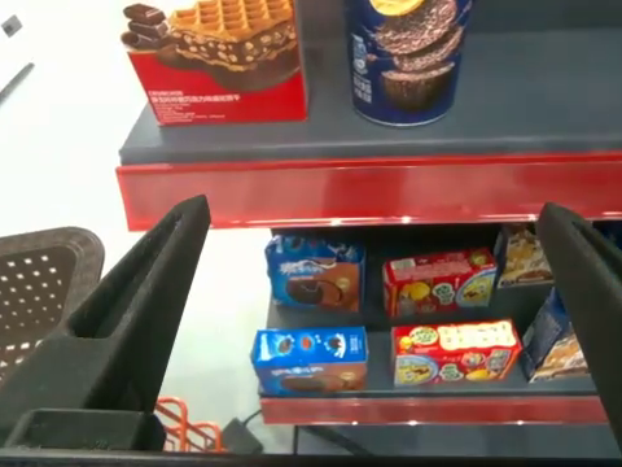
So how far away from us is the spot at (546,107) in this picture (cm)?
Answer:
Around 23.9 centimeters.
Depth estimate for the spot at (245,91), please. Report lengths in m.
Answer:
Around 0.234 meters.
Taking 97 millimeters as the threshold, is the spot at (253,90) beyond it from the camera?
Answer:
Yep.
